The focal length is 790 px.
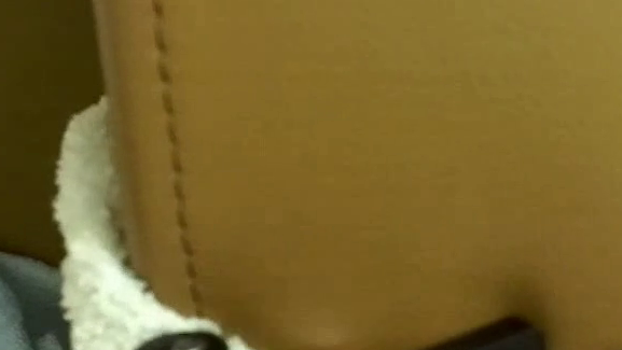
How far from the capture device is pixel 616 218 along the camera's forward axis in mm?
125

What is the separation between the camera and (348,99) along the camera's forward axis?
0.399 ft

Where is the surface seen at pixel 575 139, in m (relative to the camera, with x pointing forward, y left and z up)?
(0.122, -0.042, 0.006)

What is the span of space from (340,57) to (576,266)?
0.052 meters

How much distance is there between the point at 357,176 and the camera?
12.6cm

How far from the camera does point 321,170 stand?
0.412ft

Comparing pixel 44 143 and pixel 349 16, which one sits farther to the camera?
pixel 44 143

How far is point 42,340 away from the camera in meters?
0.361

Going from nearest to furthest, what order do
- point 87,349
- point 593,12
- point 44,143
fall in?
point 593,12 → point 87,349 → point 44,143

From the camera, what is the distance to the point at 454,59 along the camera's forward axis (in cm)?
11.9

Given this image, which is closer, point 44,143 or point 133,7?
point 133,7

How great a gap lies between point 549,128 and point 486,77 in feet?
0.043

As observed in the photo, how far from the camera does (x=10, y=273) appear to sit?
14.55 inches

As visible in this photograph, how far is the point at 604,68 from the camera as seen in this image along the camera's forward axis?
0.387 ft

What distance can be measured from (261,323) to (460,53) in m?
0.056

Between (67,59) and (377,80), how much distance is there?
24.6 cm

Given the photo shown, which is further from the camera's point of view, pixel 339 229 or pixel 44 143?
pixel 44 143

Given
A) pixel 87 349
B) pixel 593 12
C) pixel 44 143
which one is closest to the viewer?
pixel 593 12

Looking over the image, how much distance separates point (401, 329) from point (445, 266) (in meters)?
0.015

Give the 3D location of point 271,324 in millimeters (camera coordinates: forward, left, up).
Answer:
(137, 6, -26)

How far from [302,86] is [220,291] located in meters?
0.038

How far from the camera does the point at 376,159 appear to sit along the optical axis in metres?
0.124

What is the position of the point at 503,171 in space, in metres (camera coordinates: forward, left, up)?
(0.124, -0.031, 0.001)
